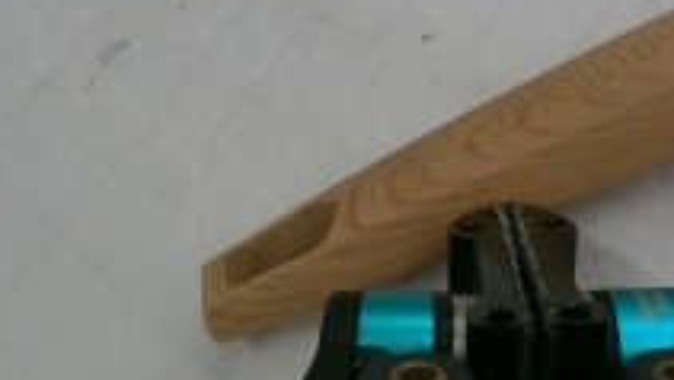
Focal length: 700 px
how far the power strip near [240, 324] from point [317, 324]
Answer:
not in view
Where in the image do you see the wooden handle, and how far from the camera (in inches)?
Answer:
[589, 126], 4.0 inches
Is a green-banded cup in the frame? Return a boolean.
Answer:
false
